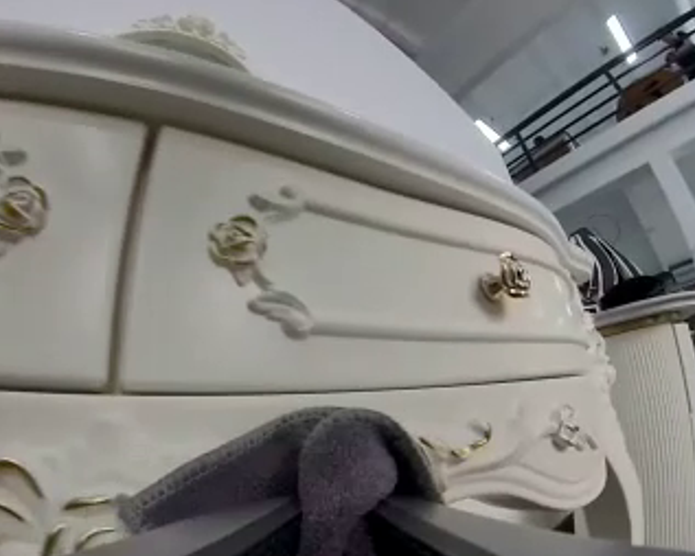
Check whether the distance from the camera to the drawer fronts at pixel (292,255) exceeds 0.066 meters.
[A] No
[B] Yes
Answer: B
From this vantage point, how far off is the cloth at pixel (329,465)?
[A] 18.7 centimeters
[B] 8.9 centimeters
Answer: B
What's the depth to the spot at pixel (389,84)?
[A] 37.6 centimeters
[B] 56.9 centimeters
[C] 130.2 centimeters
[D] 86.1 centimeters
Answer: C
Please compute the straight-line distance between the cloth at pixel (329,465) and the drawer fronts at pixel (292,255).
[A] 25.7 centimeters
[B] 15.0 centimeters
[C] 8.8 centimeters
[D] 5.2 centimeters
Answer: C
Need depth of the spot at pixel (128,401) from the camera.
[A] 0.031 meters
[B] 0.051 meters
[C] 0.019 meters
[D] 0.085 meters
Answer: D
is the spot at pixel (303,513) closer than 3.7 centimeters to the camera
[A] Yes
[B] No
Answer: B
